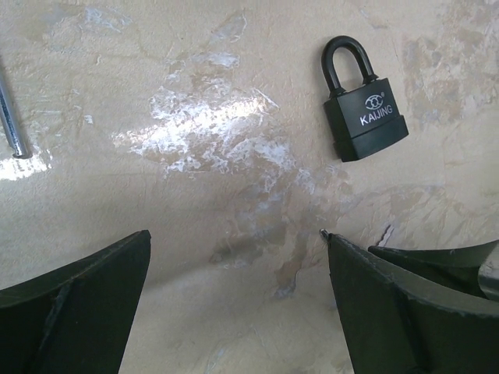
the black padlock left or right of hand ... right
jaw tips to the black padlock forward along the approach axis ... 3.9 inches
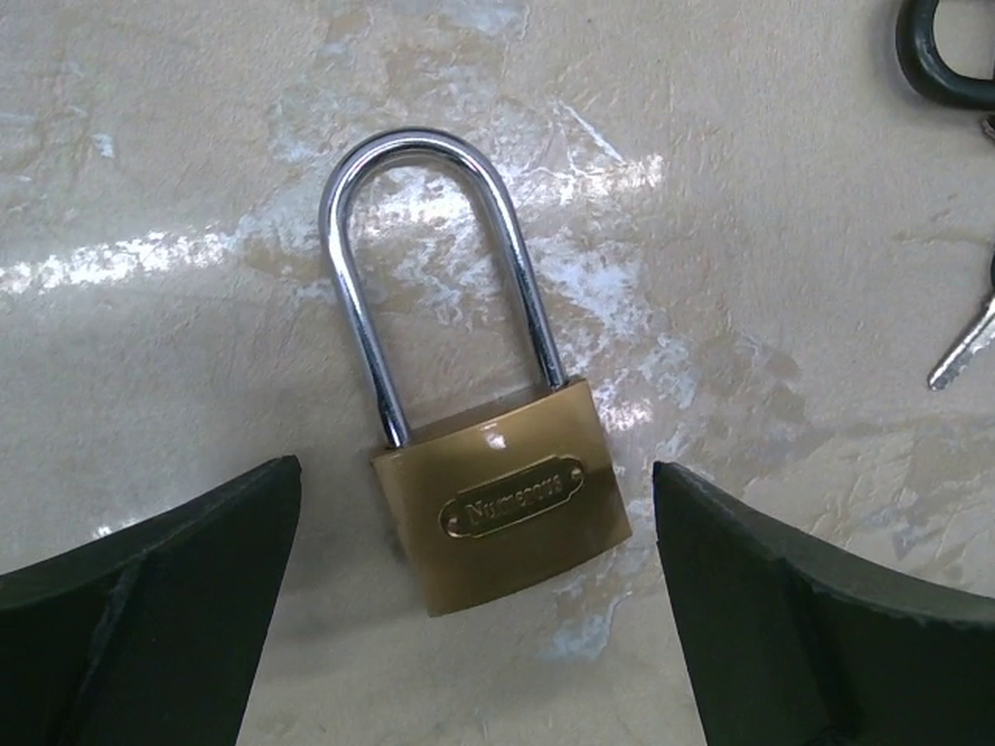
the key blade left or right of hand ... right
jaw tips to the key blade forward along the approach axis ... 1.9 inches
